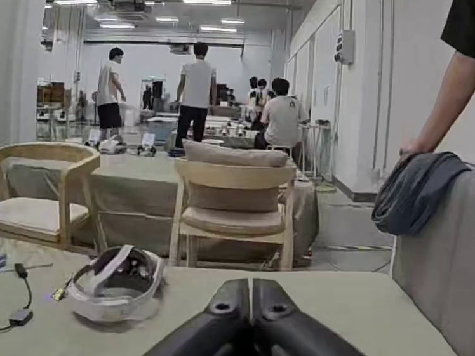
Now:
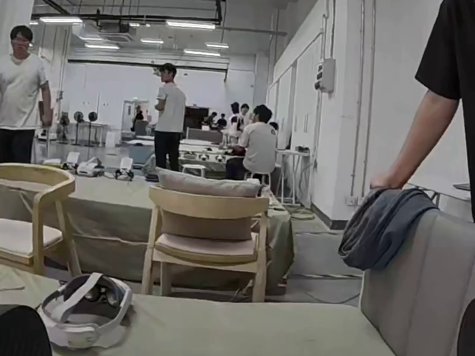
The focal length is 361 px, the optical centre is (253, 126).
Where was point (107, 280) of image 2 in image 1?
[139, 253]
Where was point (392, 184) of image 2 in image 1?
[423, 149]
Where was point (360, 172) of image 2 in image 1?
[382, 144]
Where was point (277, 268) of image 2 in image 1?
[303, 239]
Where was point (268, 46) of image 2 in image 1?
[285, 20]
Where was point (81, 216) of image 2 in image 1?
[106, 192]
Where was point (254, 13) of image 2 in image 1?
out of view
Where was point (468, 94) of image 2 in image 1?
out of view
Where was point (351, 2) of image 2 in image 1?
out of view
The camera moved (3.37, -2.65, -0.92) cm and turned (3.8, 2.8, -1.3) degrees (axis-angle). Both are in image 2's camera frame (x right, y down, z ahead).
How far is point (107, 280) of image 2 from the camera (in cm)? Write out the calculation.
In image 1: (139, 253)
Lens distortion: too large to triangulate
Depth ≈ 83.4 cm
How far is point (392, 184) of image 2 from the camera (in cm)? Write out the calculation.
In image 1: (423, 149)
Lens distortion: too large to triangulate
Depth ≈ 93.8 cm
